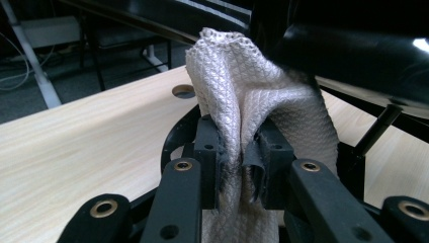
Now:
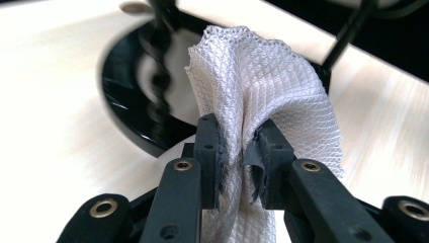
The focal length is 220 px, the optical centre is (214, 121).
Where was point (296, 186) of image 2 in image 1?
on the gripper
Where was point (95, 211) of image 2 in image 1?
on the gripper
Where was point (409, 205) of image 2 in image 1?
on the gripper
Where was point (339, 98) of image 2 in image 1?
[372, 177]
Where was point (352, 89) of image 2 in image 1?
[386, 166]
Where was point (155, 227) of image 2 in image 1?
on the gripper
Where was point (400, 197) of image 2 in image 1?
on the gripper
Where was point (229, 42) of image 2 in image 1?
moved
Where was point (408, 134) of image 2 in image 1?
out of view
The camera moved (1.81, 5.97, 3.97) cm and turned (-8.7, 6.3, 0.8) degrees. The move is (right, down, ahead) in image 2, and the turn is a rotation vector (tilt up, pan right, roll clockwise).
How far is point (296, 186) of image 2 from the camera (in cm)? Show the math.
In image 1: it moves with the camera, so can't triangulate
Estimated depth ~ 6.6 cm
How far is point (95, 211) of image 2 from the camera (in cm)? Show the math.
In image 1: it moves with the camera, so can't triangulate
Estimated depth ~ 5.7 cm
